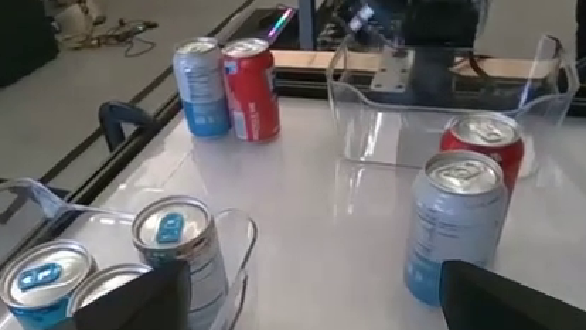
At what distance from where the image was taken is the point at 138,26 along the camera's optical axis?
150.98 inches

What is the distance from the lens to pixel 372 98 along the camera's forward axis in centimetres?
66.4

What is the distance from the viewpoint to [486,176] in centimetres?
33.3

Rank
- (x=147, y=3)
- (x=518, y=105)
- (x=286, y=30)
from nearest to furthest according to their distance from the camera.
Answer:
(x=518, y=105)
(x=286, y=30)
(x=147, y=3)

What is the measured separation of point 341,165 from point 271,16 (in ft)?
5.400

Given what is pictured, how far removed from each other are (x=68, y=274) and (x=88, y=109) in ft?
9.305

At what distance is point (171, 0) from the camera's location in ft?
14.228

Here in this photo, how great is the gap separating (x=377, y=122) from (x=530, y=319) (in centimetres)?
46.9

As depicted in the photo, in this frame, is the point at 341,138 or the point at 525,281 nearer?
the point at 525,281

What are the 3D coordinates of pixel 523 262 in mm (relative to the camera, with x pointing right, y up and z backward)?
(214, -91, -423)

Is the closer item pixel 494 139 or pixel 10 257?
pixel 494 139

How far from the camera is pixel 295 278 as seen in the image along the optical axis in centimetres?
42.9

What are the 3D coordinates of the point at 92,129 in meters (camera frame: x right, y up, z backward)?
(-1.146, 0.201, -2.608)

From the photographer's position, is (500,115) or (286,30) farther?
(286,30)

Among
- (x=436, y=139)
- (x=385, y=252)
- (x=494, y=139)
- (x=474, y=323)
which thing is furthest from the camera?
(x=436, y=139)

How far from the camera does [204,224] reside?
0.954ft

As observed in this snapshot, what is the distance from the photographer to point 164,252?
0.276 metres

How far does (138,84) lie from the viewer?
306.6 centimetres

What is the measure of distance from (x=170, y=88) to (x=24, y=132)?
2.955 ft

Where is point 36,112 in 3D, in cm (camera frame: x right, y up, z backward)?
(-161.6, 32.8, -285.8)

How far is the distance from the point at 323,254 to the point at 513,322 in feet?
1.245

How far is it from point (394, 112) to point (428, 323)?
0.243m

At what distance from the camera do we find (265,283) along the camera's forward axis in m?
0.427
